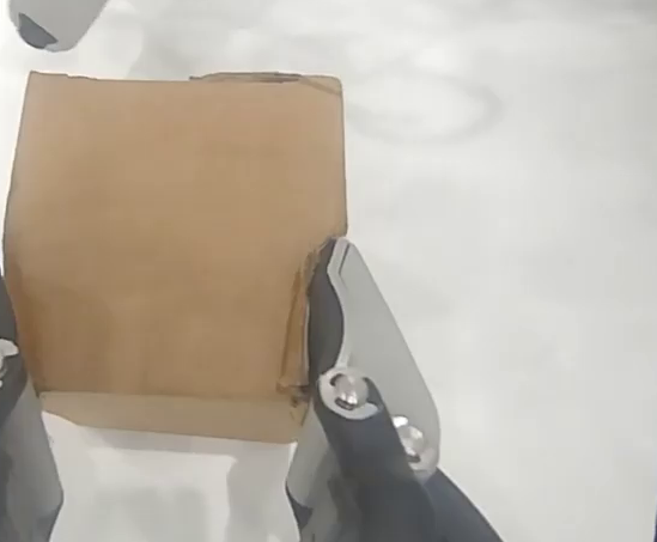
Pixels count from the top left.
Give me the range from the camera to the spot at pixel (x=537, y=141). Answer in centimetres. Number only. 25.4
Estimate depth: the spot at pixel (x=397, y=242). Answer in centimetres. Number only. 22.6
Compute the depth of the spot at pixel (x=582, y=217) in camera coordinates. Answer in centimetres. Number only. 24.4
What distance separates the spot at pixel (x=559, y=415) from the camera? Answer in centimetres. Number only. 21.2
does the spot at pixel (x=412, y=170) sit closer to the lens than the spot at pixel (x=202, y=511) does
Write 1 for yes and 0 for no. 0
I'd like the distance from the camera to the spot at pixel (x=68, y=480). Answer in centimetres. Number only. 17.2
How far is it from the spot at pixel (x=68, y=480) over to the spot at pixel (x=202, y=511)? Answer in centimetres. Number only. 4.5
